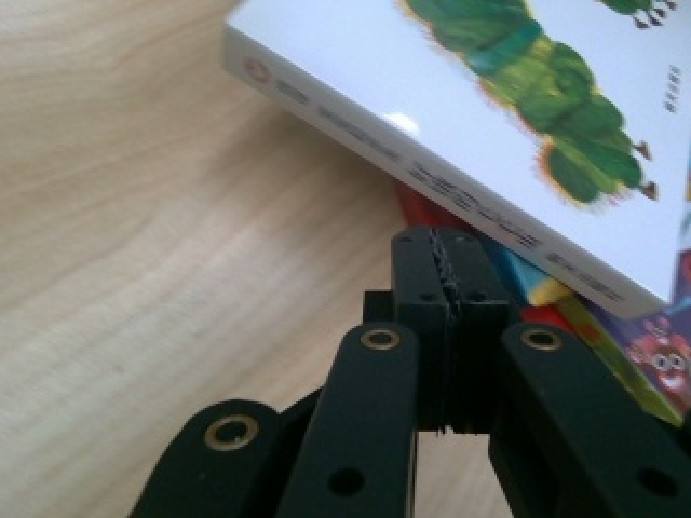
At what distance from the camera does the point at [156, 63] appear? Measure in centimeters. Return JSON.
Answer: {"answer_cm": 15.2}
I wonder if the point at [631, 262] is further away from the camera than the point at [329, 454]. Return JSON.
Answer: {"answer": true}
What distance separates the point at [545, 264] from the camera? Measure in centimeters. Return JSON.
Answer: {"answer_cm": 12.3}
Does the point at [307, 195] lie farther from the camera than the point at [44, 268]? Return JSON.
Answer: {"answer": true}
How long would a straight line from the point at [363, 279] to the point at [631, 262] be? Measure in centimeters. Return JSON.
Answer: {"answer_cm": 7.4}
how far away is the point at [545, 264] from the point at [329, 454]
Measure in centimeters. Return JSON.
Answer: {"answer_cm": 9.3}
